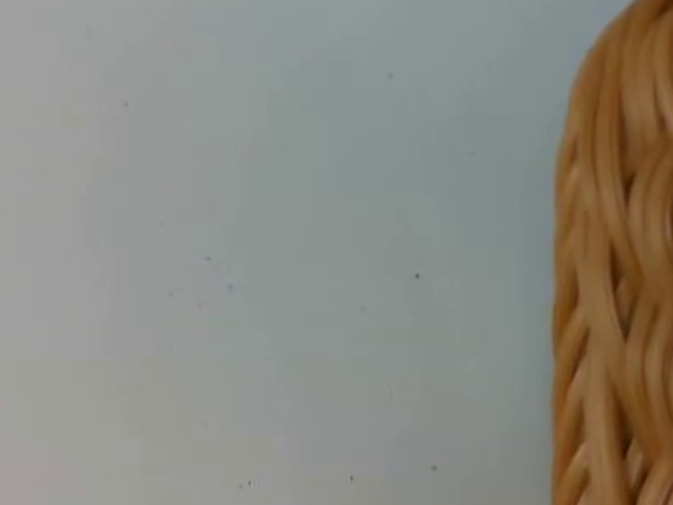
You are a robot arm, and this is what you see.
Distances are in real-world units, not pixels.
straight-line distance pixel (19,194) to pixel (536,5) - 20 cm.
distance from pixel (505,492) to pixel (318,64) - 15 cm.
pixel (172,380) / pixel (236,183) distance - 6 cm.
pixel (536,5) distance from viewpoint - 37 cm.
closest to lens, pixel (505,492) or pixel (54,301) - Pixel (54,301).
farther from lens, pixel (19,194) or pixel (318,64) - Pixel (318,64).
